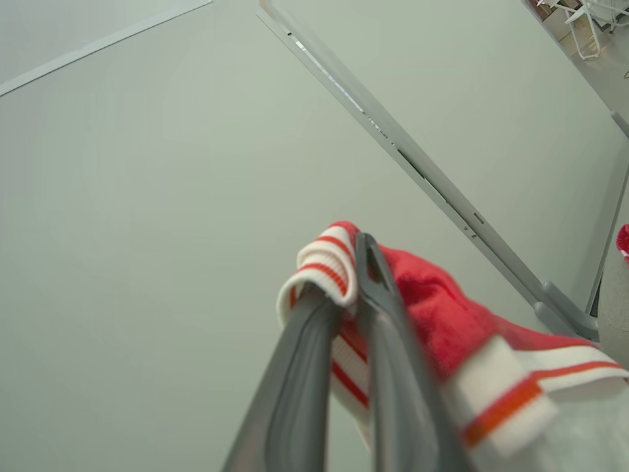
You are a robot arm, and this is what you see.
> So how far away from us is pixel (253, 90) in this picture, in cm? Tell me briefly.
Looking through the camera, pixel (253, 90) is about 62 cm away.
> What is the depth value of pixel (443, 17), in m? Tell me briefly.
Pixel (443, 17) has a depth from the camera of 0.90 m.
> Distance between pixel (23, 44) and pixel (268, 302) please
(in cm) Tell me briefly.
A string stretched from pixel (23, 44) to pixel (268, 302) would measure 59 cm.
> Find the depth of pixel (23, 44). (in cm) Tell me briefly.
Pixel (23, 44) has a depth from the camera of 52 cm.
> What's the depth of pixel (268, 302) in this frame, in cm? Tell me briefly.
Seen from the camera, pixel (268, 302) lies at a depth of 52 cm.
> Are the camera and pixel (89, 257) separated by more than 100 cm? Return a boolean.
false
